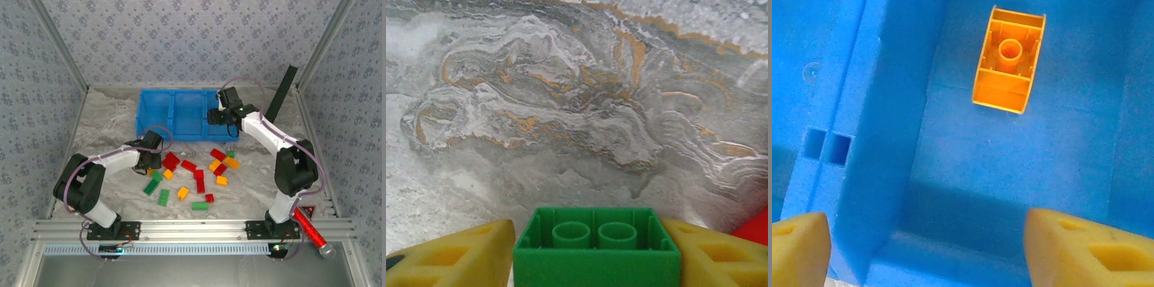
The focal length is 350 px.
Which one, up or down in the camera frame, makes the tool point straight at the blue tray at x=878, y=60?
Up

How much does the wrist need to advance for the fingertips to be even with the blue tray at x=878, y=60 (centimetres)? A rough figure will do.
About 7 cm

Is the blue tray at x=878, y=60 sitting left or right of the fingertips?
Left

